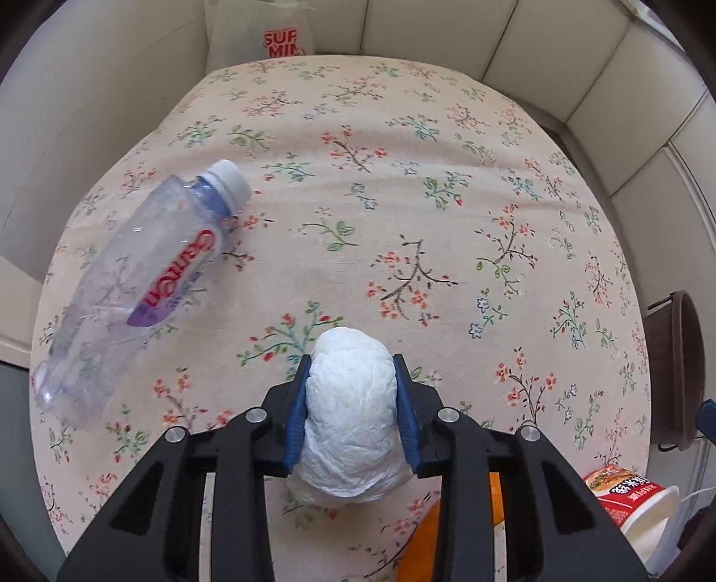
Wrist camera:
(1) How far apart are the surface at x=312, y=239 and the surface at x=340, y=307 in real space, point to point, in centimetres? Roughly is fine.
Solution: Approximately 5 cm.
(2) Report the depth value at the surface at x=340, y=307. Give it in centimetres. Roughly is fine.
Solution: Roughly 15 cm.
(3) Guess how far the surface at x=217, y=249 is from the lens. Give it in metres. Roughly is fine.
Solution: Around 0.13 m.
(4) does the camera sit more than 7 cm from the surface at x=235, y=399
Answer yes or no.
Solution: yes
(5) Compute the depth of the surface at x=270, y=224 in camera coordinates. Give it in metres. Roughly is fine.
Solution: It's about 0.16 m away.
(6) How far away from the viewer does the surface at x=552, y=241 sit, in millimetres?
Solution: Approximately 188 mm.
